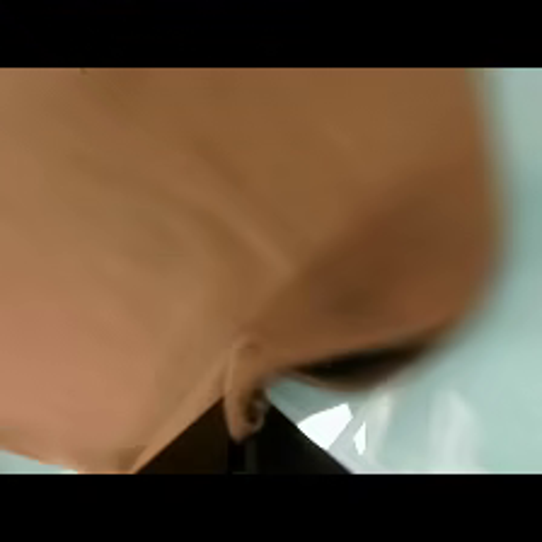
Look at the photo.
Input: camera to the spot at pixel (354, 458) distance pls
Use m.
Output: 0.219 metres.
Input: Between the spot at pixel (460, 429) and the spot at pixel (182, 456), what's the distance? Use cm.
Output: 10.2 centimetres.
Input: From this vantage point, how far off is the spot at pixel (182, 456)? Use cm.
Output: 13.7 centimetres.
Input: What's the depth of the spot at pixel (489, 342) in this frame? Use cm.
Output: 17.0 centimetres.
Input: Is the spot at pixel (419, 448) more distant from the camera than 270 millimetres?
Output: No.
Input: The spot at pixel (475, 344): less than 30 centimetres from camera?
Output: Yes.
